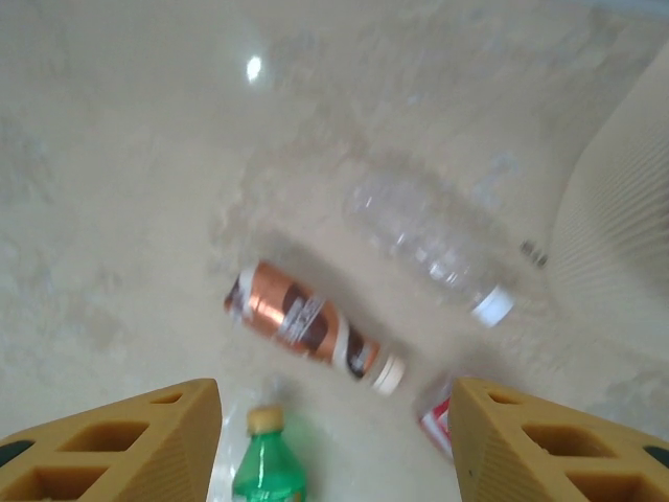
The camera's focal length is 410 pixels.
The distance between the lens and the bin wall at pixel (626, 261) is 0.21 m.
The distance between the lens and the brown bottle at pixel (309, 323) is 0.34 m.
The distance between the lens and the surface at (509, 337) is 0.36 m.
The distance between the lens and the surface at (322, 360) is 0.35 m.
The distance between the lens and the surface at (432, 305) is 0.38 m.
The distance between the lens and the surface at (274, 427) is 0.34 m.
